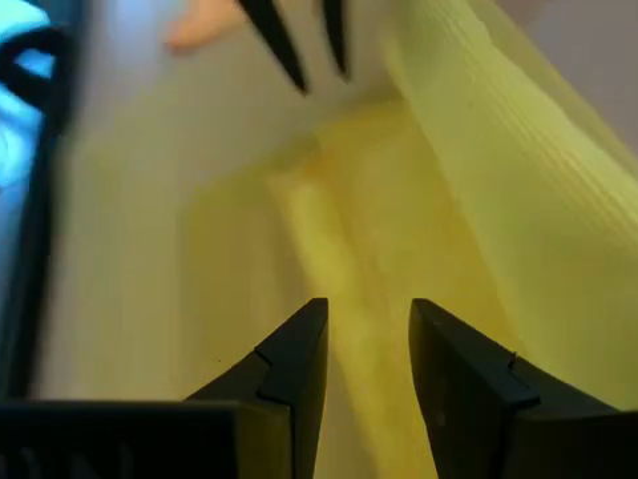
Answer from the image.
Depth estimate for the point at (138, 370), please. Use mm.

224

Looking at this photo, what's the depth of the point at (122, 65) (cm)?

34.9

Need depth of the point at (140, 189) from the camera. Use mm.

279

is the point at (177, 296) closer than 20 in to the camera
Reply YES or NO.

YES.

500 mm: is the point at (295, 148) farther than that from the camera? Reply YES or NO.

NO.

